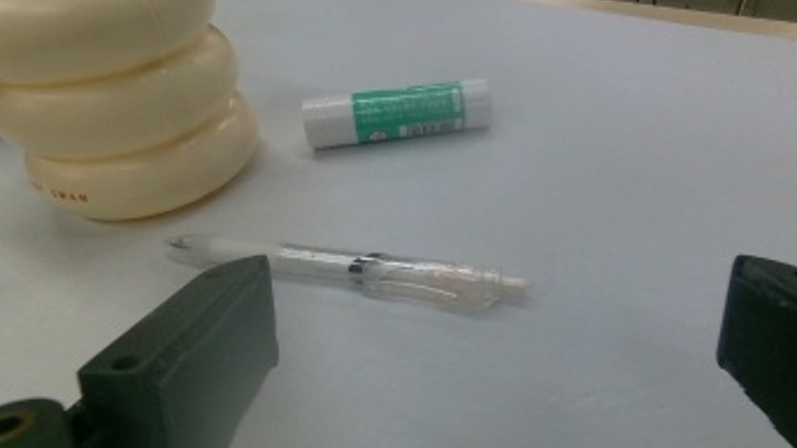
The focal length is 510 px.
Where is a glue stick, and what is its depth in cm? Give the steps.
Location: (370, 117)
Edges: (306, 124), (488, 102)
Apparent span = √((488 - 306)² + (124 - 102)²) = 183 px
Physical span ≈ 9.3 cm
Distance from the camera = focal length × physical span / apparent span = 510 × 9.3 / 183 = 25.9 cm
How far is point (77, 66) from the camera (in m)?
0.180
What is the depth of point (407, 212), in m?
0.221
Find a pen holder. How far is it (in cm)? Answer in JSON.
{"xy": [101, 59], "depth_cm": 18.1}
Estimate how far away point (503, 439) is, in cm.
14.1
